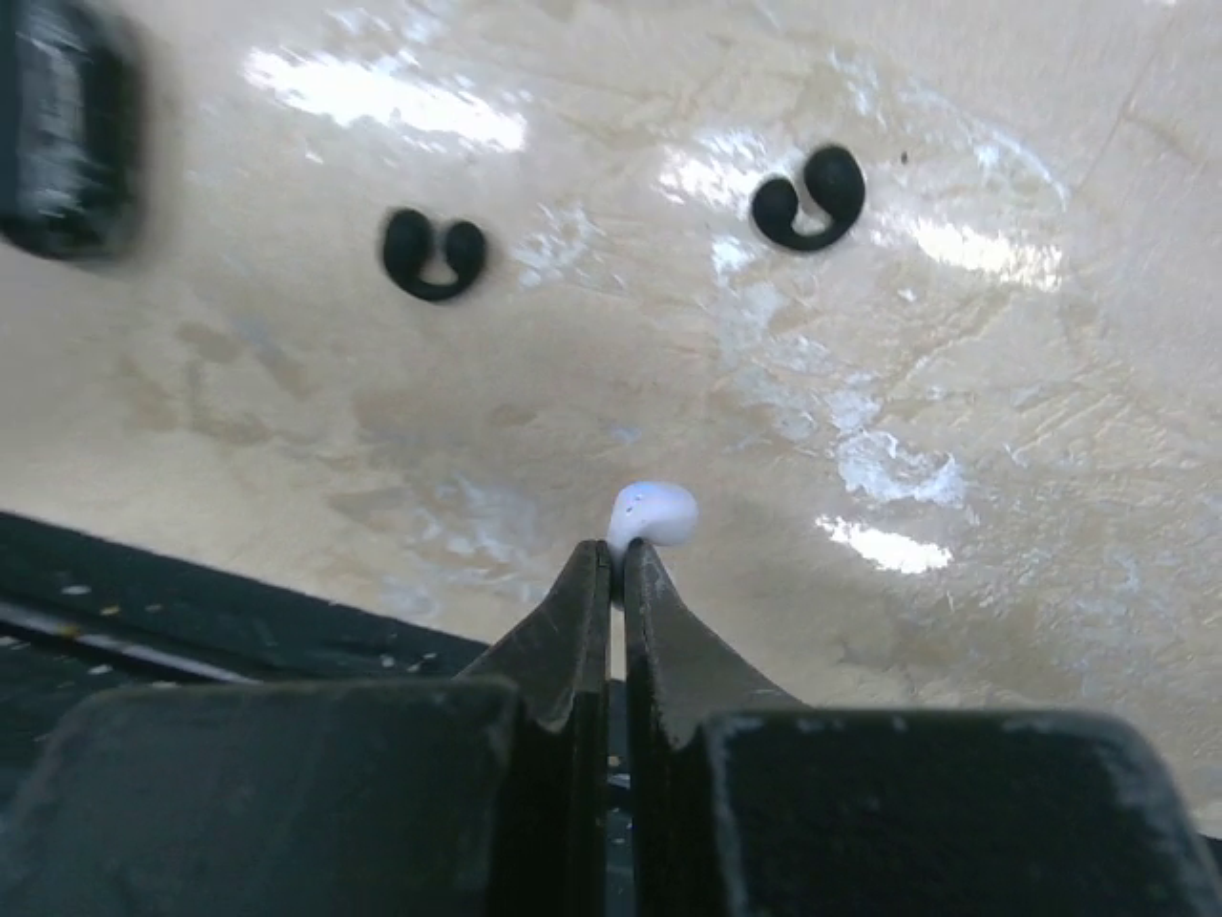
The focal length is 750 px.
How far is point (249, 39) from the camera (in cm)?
19.4
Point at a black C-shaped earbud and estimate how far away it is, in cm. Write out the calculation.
Location: (409, 230)
Edges: (383, 247), (482, 269)
Size in the image = sqrt((482 - 383)^2 + (269 - 247)^2) = 101 px
True size ≈ 2.5 cm
Depth = focal length * true size / size in the image = 750 * 2.5 / 101 = 18.6 cm
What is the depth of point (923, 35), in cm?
17.9
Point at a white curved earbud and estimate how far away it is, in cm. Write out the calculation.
Location: (655, 511)
Edges: (607, 533), (694, 498)
Size in the image = sqrt((694 - 607)^2 + (533 - 498)^2) = 94 px
True size ≈ 1.9 cm
Depth = focal length * true size / size in the image = 750 * 1.9 / 94 = 15.2 cm
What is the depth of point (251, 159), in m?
0.200
